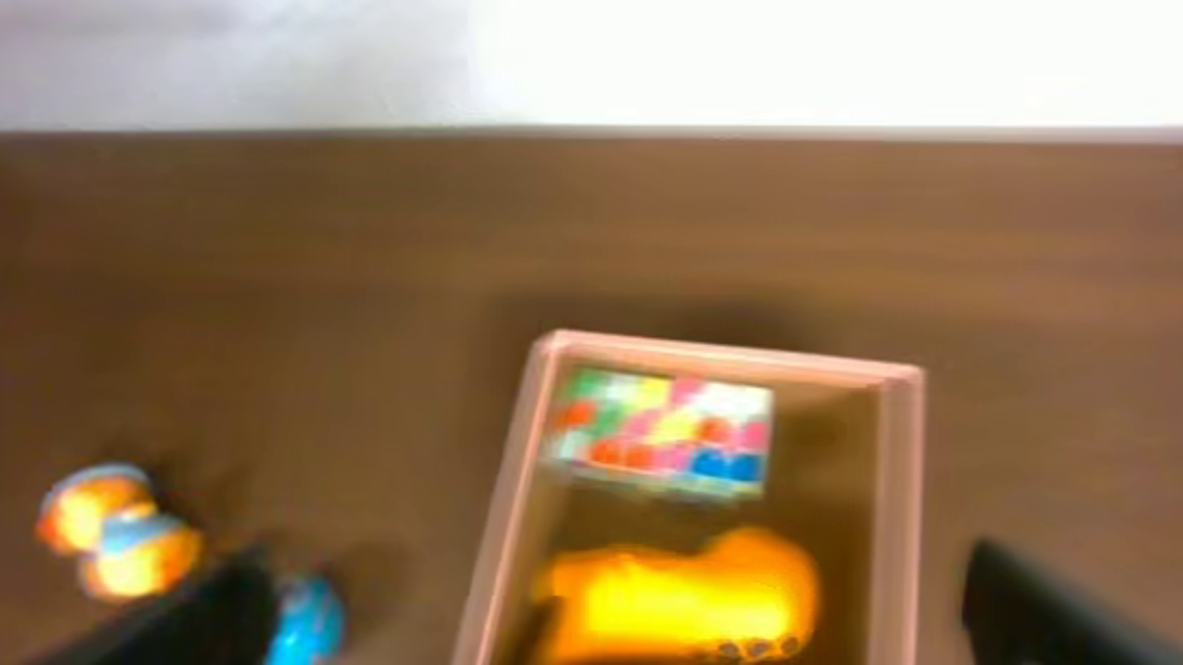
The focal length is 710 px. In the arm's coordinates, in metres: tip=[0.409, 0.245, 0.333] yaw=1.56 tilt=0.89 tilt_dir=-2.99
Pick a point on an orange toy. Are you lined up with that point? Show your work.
Orange toy: pixel (720, 607)
Going straight down, the gripper lands at: (714, 639)
Error right in the image ≈ 0.004 m
Error up in the image ≈ 0.014 m
Image right, in the arm's axes = (cos(yaw), sin(yaw)) = (cos(1.56), sin(1.56)) = (0.011, 1.000)
Image up, in the arm's axes = (-sin(yaw), cos(yaw)) = (-1.000, 0.011)
Move = error right · image right + error up · image up = 0.004 · (0.011, 1.000) + 0.014 · (-1.000, 0.011) = (-0.014, 0.004) m
New position = tip + move = (0.409, 0.245) + (-0.014, 0.004) = (0.395, 0.249) m
Distance to move = √((-0.014)² + 0.004²) = 0.015 m
Lined up (within 0.02 m)? 0.015 < 0.02, so yes
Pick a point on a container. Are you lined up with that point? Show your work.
Container: pixel (839, 501)
Going straight down, the gripper lands at: (714, 639)
Error right in the image ≈ 0.074 m
Error up in the image ≈ 0.076 m
Image right, in the arm's axes = (cos(yaw), sin(yaw)) = (cos(1.56), sin(1.56)) = (0.011, 1.000)
Image up, in the arm's axes = (-sin(yaw), cos(yaw)) = (-1.000, 0.011)
Move = error right · image right + error up · image up = 0.074 · (0.011, 1.000) + 0.076 · (-1.000, 0.011) = (-0.075, 0.075) m
New position = tip + move = (0.409, 0.245) + (-0.075, 0.075) = (0.334, 0.320) m
Distance to move = √((-0.075)² + 0.075²) = 0.106 m
Lined up (within 0.02 m)? 0.106 ≥ 0.02, so no
